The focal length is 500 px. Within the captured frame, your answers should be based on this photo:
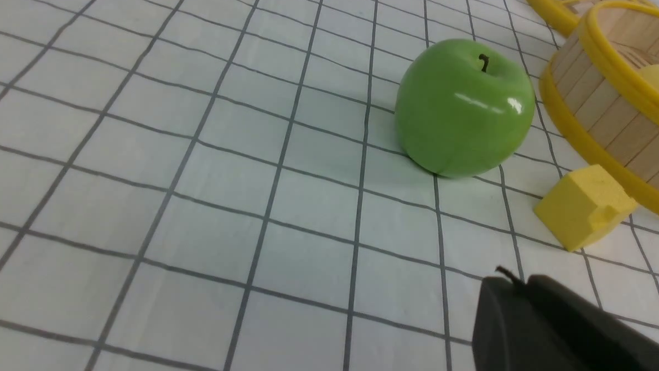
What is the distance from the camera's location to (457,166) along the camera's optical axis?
29.2 cm

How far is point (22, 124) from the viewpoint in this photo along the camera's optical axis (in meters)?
0.24

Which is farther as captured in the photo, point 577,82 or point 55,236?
point 577,82

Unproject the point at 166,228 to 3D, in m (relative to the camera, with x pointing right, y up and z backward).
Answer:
(-0.074, -0.020, -0.227)

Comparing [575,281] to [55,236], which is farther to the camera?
[575,281]

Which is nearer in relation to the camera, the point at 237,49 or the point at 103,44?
the point at 103,44

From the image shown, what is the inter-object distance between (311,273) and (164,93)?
0.14 m

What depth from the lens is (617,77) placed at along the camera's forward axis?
35.0cm

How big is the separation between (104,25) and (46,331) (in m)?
0.20

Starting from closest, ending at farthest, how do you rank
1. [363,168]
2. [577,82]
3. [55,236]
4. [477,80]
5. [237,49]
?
[55,236] → [477,80] → [363,168] → [237,49] → [577,82]

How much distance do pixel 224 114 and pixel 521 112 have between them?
0.17 meters

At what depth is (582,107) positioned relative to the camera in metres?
0.38

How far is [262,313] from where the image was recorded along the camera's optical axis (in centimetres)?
21.3

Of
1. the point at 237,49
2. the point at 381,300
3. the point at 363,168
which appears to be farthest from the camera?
the point at 237,49

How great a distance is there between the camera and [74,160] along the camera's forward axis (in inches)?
9.34

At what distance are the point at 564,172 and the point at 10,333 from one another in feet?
1.11

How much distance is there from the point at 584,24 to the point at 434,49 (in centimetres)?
18.7

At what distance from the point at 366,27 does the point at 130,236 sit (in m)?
0.27

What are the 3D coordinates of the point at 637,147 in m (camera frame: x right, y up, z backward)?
(0.212, 0.026, -0.348)

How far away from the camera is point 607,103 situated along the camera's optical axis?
359mm

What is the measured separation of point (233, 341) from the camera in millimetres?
202

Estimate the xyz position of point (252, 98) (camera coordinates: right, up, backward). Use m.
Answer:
(-0.048, 0.054, -0.306)

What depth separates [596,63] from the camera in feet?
1.21
